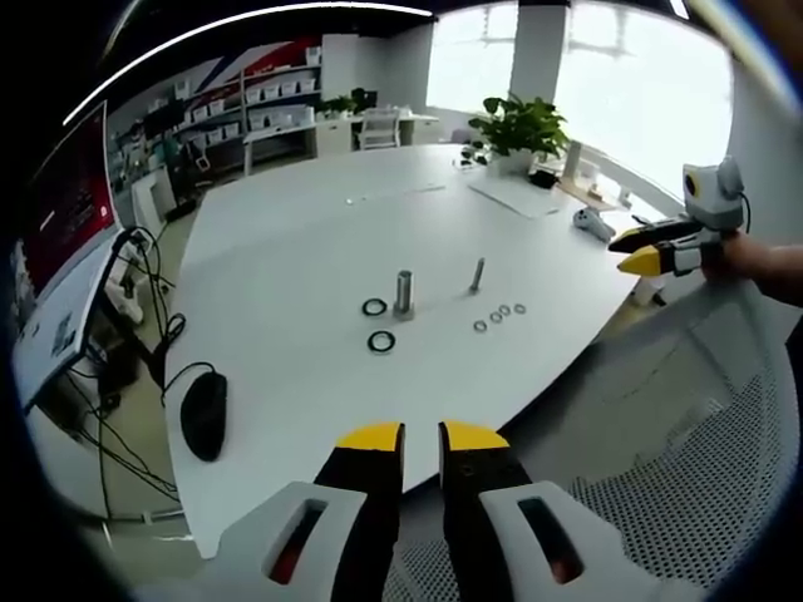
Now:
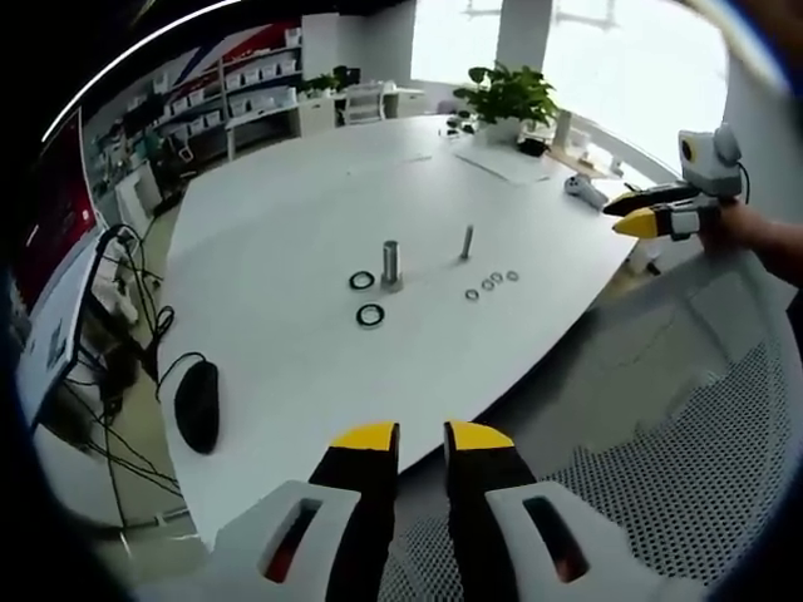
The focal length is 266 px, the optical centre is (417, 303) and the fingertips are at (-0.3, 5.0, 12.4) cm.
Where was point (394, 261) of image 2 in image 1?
[407, 291]
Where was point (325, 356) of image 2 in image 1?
[335, 378]
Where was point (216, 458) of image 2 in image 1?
[219, 465]
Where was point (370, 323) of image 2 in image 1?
[381, 349]
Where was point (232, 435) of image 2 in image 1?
[237, 444]
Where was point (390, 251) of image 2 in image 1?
[404, 281]
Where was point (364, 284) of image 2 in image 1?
[376, 310]
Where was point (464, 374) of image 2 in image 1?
[470, 402]
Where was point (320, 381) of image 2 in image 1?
[328, 401]
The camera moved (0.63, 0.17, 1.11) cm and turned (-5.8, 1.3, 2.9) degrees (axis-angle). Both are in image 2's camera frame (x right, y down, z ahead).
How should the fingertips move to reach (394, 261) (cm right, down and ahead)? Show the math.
In image 1: (407, 291)
Lens distortion: small
Without the rotation = (407, 291) rotated by (5.8, -1.3, -2.9) degrees = (400, 264)
Parallax in x = 400 - 394 = 6 px, too small to triangulate
Depth ~ 32.3 cm
Right of the camera = (x - centre x) * depth / focal length = (394 - 417) * 32.3 / 266 = -2.8 cm
Down from the camera = (y - centre y) * depth / focal length = (261 - 303) * 32.3 / 266 = -5.1 cm
From the fingertips = (right, down, depth) - fingertips = (-2.8, -5.1, 32.3) - (-0.3, 5.0, 12.4) = (-2.5, -10.1, 19.9) cm
Would the fingertips close on that exact spot? no
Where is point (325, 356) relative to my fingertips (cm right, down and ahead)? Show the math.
In image 1: (335, 378)
Lens distortion: small
Without the rotation = (335, 378) rotated by (5.8, -1.3, -2.9) degrees = (334, 354)
Parallax in x = 334 - 325 = 9 px, too small to triangulate
Depth ~ 28.7 cm
Right of the camera ~ -10.5 cm
Down from the camera ~ 6.0 cm
From the fingertips = (right, down, depth) - fingertips = (-10.5, 6.0, 28.7) - (-0.3, 5.0, 12.4) = (-10.2, 1.0, 16.3) cm
Would the fingertips close on that exact spot? no
